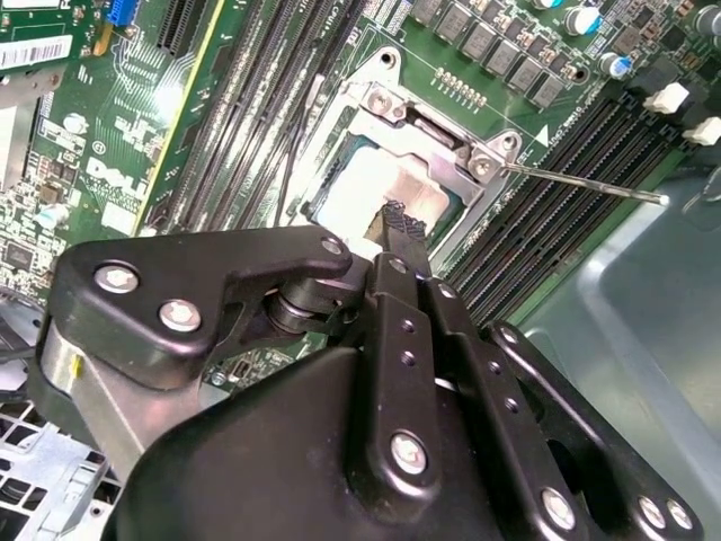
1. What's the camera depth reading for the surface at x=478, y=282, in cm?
20.3 cm
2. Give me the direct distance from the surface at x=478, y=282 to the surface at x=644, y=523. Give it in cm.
13.4 cm
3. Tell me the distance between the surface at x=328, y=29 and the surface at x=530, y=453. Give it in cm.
14.3 cm
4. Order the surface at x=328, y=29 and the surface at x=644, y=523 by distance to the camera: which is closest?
The surface at x=644, y=523
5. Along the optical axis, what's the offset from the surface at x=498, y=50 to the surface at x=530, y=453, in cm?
-7.6 cm
